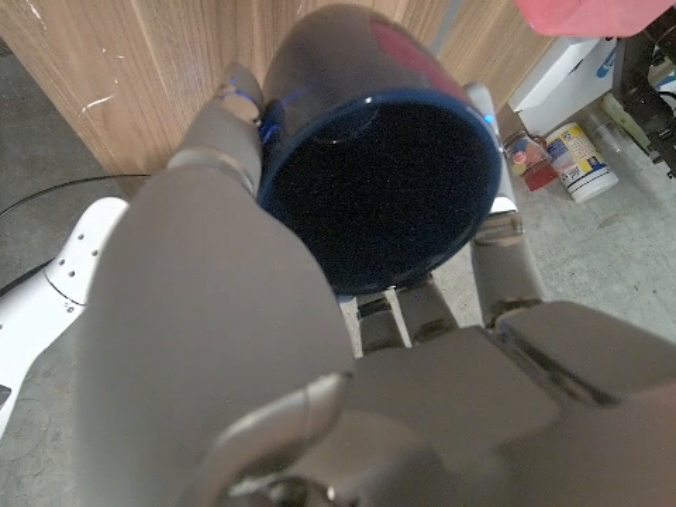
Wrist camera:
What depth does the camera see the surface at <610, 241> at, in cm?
108.1 cm
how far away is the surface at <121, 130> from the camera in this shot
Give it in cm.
34.6 cm
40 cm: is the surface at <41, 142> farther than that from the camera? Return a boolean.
True
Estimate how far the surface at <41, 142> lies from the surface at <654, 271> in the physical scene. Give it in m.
1.883 m
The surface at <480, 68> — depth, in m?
0.568 m
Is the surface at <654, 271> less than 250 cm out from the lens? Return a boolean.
True
